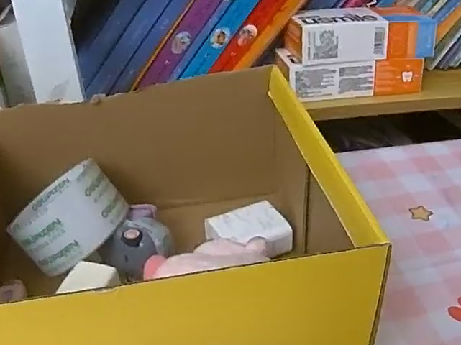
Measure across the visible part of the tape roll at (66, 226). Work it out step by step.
True size: about 7.9 cm
Edges: (28, 257), (111, 183)
Size in the image = sqrt((111 - 28)^2 + (257 - 183)^2) = 111 px
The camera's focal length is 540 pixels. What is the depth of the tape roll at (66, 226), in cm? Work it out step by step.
Distance = focal length * true size / size in the image = 540 * 7.9 / 111 = 38.4 cm
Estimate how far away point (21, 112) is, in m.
0.38
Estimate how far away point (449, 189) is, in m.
0.45
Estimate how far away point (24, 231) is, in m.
0.35
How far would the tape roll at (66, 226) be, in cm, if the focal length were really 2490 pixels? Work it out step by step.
Distance = focal length * true size / size in the image = 2490 * 7.9 / 111 = 177.2 cm
